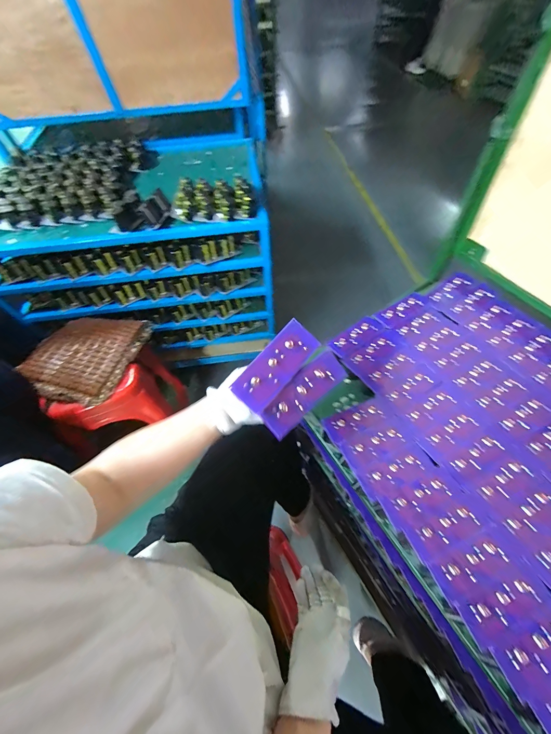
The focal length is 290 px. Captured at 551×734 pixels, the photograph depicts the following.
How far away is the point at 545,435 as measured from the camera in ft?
1.75

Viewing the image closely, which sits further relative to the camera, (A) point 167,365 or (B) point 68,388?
(A) point 167,365

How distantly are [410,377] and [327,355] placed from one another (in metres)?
0.28

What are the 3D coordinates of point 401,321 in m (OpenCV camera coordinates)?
(0.299, -0.109, 0.688)

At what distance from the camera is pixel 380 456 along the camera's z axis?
1.697 feet

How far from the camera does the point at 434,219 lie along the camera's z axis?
228.4cm

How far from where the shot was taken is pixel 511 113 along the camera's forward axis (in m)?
0.48

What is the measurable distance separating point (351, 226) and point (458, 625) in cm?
215.9

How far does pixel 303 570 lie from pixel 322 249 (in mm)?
1967

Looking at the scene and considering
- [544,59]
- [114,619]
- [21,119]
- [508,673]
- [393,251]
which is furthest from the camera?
[393,251]

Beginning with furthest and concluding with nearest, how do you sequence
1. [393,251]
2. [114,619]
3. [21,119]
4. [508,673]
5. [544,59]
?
1. [393,251]
2. [21,119]
3. [544,59]
4. [508,673]
5. [114,619]

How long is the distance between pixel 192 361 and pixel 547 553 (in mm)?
1191

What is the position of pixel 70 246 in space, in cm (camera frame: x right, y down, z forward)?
(-55.6, -32.8, 78.7)

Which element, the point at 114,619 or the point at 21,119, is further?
the point at 21,119

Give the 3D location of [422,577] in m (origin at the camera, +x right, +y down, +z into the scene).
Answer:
(0.239, 0.341, 0.470)

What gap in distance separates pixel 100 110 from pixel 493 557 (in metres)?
1.57

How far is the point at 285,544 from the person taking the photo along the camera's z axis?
3.015ft

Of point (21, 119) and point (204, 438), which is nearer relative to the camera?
point (204, 438)

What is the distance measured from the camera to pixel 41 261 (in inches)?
33.66

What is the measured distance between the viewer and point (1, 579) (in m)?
0.19

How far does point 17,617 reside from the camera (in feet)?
0.60

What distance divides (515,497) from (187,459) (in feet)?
1.77

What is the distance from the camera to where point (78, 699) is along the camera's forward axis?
17.7cm
